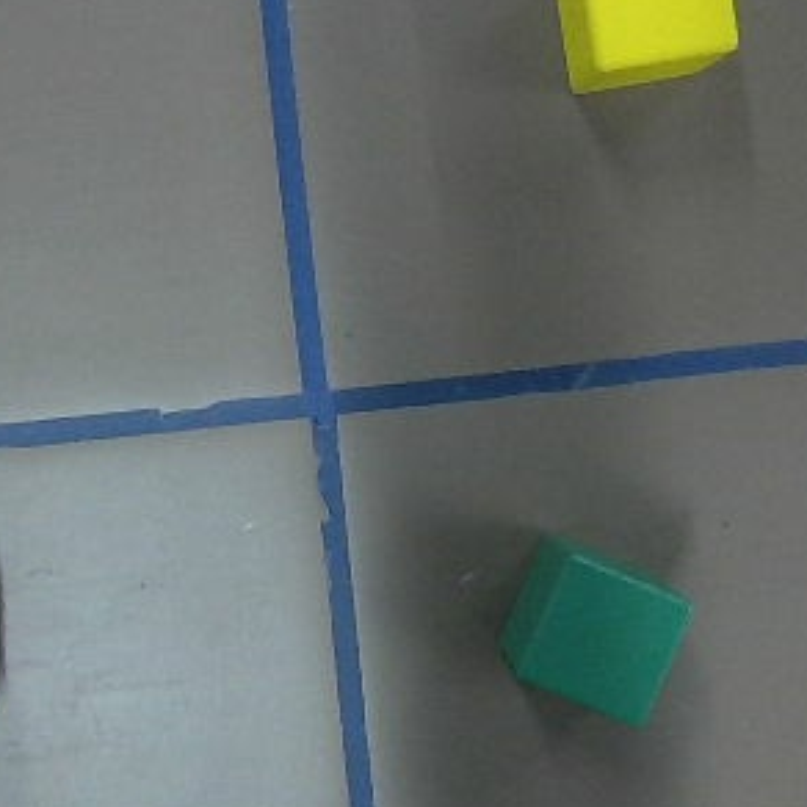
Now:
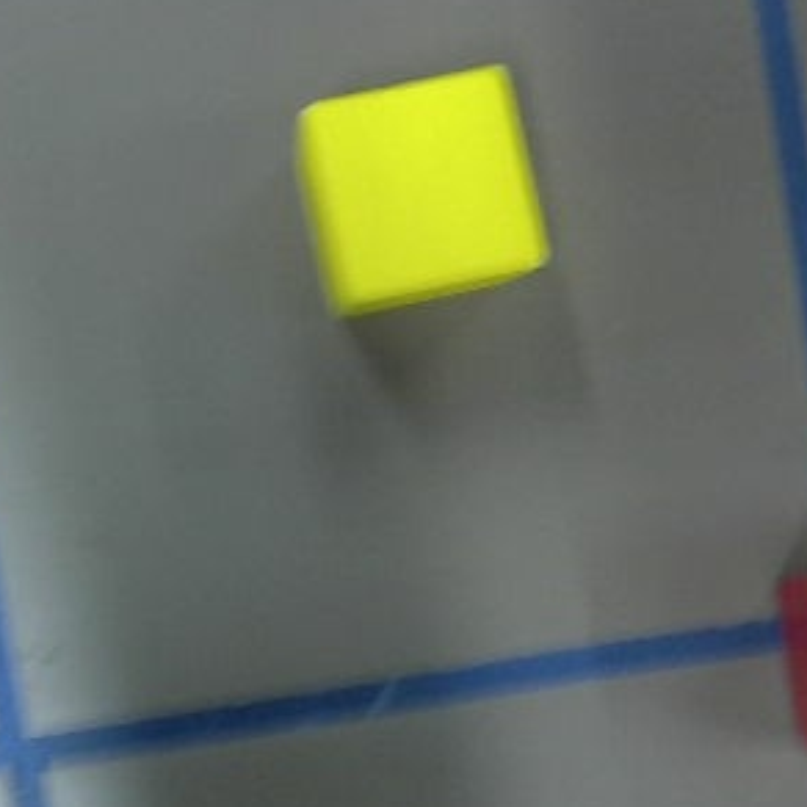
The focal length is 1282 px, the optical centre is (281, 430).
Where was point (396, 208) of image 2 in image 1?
[634, 4]
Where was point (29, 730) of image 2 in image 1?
[328, 385]
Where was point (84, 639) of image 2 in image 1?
[372, 322]
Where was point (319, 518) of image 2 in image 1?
[547, 242]
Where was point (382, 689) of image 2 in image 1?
[584, 370]
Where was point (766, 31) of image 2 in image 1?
out of view
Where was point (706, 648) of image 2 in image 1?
out of view
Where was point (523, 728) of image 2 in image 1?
[685, 403]
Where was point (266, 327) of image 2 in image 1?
[517, 99]
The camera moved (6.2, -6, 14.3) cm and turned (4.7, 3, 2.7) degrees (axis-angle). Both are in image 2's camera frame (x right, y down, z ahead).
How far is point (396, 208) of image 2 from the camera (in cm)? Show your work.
Same point in image 1: (634, 4)
Lens distortion: small
Corrected for the turn = (634, 4) rotated by (-4.7, -3, -2.7) degrees = (538, 108)
Disparity in x = 538 − 396 = 142 px
Pixels from centre = 538 − 281 = 257 px
Depth = (focal length × move right − pixels from centre × move ahead) ÷ disparity = (1282 × 6.2 − 257 × 14.3) ÷ 142 = (7948.4 − 3675.1) ÷ 142 = 4273.3 ÷ 142 = 30.1 cm
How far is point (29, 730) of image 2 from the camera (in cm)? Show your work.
Same point in image 1: (328, 385)
Lens distortion: small
Corrected for the turn = (328, 385) rotated by (-4.7, -3, -2.7) degrees = (261, 490)
Disparity in y = 490 − 730 = -240 px
Pixels from centre = 490 − 430 = 60 px
Depth = (focal length × move down − pixels from centre × move ahead) ÷ disparity = (1282 × (-6) − 60 × 14.3) ÷ (-240) = (-7692 − 858) ÷ (-240) = -8550 ÷ (-240) = 35.6 cm
